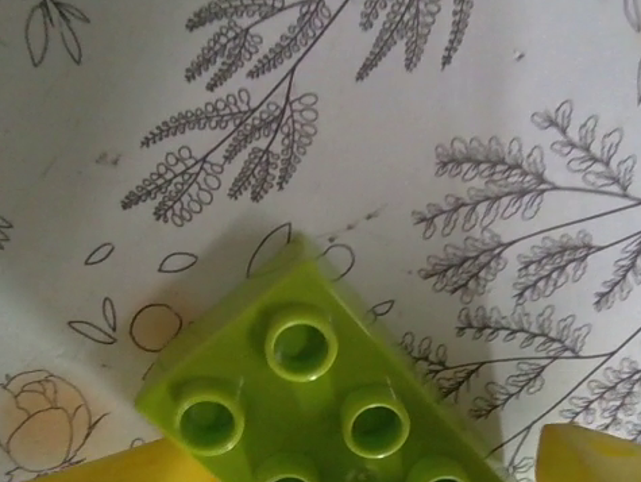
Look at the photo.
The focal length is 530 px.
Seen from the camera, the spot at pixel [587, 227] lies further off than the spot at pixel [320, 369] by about 22 millimetres.
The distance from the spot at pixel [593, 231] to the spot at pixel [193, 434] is 74 millimetres.
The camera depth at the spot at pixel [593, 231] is 91 millimetres.
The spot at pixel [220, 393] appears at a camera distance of 70 millimetres.
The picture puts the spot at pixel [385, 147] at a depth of 86 millimetres.
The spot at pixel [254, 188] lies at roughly 86 millimetres from the camera.
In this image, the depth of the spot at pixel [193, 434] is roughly 72 millimetres.
